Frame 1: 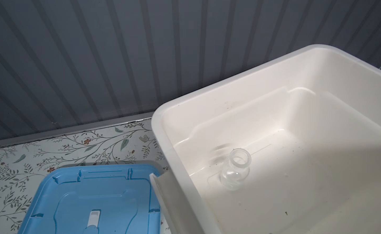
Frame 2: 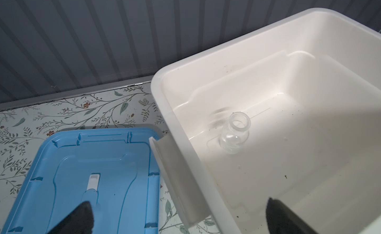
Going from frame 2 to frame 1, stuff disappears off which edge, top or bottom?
bottom

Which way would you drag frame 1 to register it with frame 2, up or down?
up

